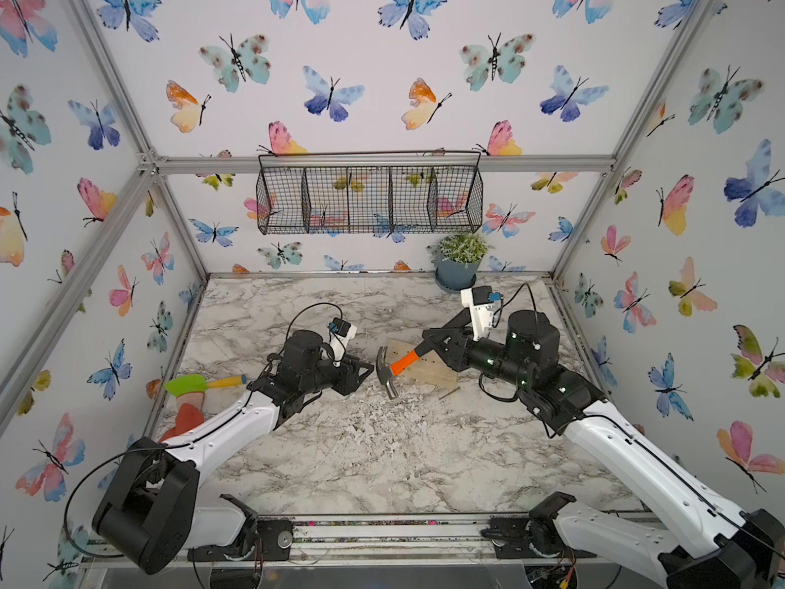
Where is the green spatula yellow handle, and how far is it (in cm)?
(181, 385), 99.1 cm
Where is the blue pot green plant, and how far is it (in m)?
(457, 257), 1.098 m
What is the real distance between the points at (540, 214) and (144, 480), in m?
1.14
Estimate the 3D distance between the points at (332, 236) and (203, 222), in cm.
38.8
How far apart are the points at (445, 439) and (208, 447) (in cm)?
58.6
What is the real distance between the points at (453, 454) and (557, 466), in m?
0.24
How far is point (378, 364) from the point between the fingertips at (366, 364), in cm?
5.9
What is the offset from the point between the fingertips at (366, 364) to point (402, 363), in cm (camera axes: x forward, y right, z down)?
-9.4, 7.2, -1.5
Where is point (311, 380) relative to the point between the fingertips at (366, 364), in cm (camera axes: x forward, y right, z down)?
-13.3, -10.5, 1.2
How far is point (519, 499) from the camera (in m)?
0.81
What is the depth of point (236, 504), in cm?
66.0
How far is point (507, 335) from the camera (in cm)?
56.3
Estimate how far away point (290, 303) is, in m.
1.16
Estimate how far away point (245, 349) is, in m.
1.05
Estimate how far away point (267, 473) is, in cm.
84.4
